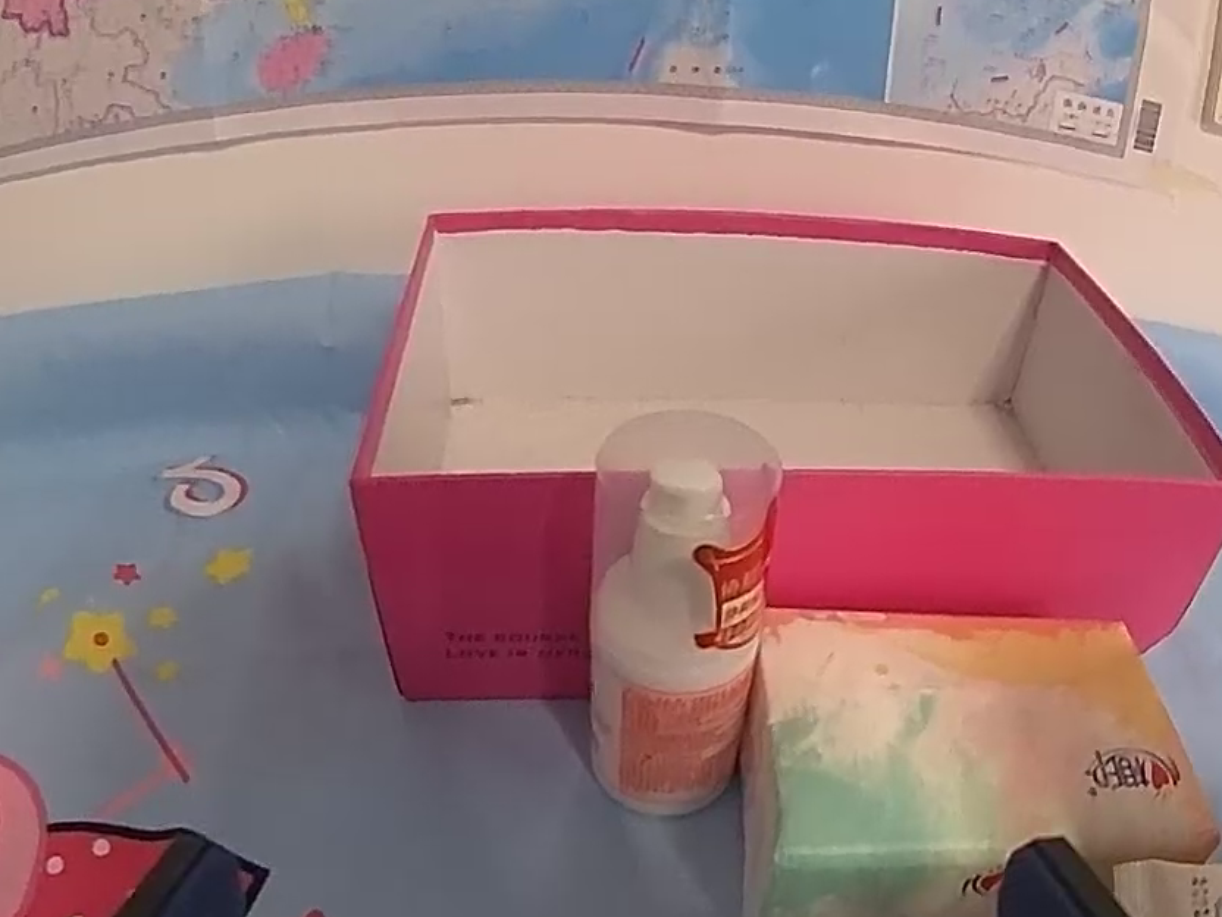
Query: is the white bottle thinner than 3 centimeters across
a. No
b. Yes
Result: a. No
Query: Which is further into the scene, the pink box or the white bottle?
a. the pink box
b. the white bottle
Result: a. the pink box
